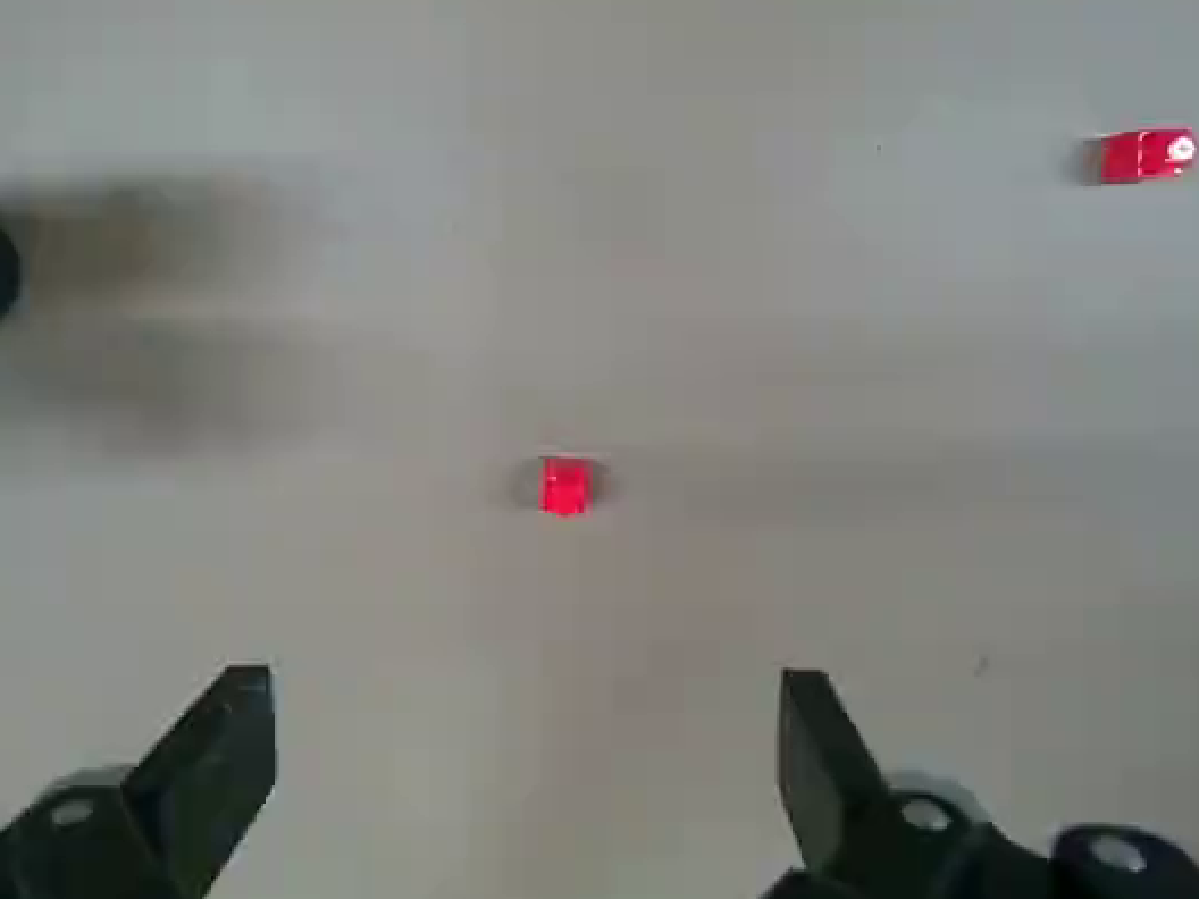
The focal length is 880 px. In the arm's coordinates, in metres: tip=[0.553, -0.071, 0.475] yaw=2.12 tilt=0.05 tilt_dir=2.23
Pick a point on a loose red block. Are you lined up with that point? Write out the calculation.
Loose red block: at (564, 489)
Where the gripper would land: (546, 388)
Offset right in the image: about 0.012 m
Offset up in the image: about -0.063 m
Image right, in the arm's axes = (cos(yaw), sin(yaw)) = (cos(2.12), sin(2.12)) = (-0.522, 0.853)
Image up, in the arm's axes = (-sin(yaw), cos(yaw)) = (-0.853, -0.522)
Move = offset right * image right + offset up * image up = 0.012 * (-0.522, 0.853) + (-0.063) * (-0.853, -0.522) = (0.047, 0.043) m
Target = tip + move = (0.553, -0.071) + (0.047, 0.043) = (0.600, -0.028) m
Distance to move = sqrt(0.047^2 + 0.043^2) = 0.064 m
Lined up (within 0.02 m)? 0.064 >= 0.02, so no
